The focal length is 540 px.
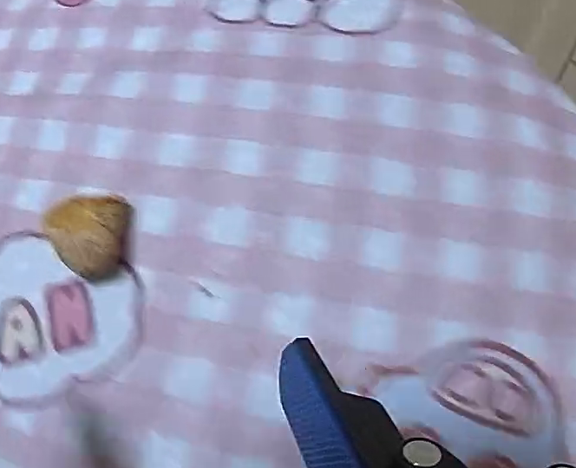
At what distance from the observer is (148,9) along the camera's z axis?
201 mm

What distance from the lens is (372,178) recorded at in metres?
0.17

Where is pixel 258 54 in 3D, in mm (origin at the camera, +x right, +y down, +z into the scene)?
(-9, -65, 188)

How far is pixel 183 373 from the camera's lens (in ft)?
0.49

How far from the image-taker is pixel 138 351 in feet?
0.50

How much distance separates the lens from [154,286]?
15.9 cm

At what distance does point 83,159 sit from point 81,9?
77 millimetres

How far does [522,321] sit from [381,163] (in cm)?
6.7

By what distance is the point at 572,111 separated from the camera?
0.18 meters

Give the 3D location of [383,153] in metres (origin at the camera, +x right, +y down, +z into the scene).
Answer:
(0.032, -0.025, 0.172)

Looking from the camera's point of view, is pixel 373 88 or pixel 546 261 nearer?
pixel 546 261

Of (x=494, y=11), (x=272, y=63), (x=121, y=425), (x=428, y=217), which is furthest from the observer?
(x=494, y=11)

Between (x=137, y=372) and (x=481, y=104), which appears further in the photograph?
(x=481, y=104)

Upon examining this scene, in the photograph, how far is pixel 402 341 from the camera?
15.0 centimetres

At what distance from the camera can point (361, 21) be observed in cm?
19.1

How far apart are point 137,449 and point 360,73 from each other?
0.466 ft

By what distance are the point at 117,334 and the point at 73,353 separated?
15 millimetres

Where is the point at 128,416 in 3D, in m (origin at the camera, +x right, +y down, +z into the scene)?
(-0.044, 0.054, 0.144)

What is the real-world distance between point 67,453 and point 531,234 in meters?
0.16

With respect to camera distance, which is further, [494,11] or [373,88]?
[494,11]

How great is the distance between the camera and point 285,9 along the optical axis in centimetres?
19.6

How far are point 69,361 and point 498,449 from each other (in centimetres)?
13.1

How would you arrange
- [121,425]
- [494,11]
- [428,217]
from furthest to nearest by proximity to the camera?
[494,11] > [428,217] > [121,425]
